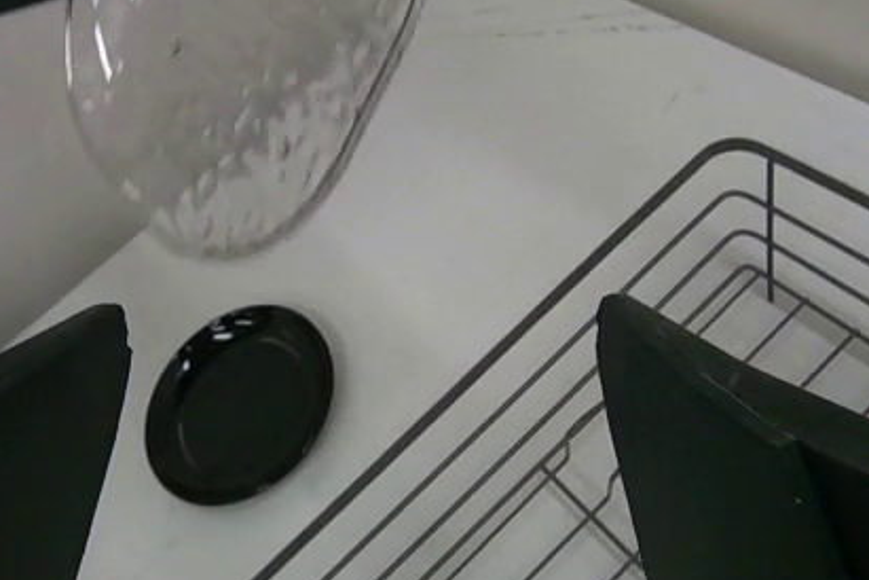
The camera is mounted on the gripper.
Where should a robot be, right or left of the black plate @ (239,405), to push it away from the side edge of the picture it's nearest?
a) left b) right
-> a) left
Swinging the camera right or left: which one points it more away from the black plate @ (239,405)?
a) left b) right
-> b) right
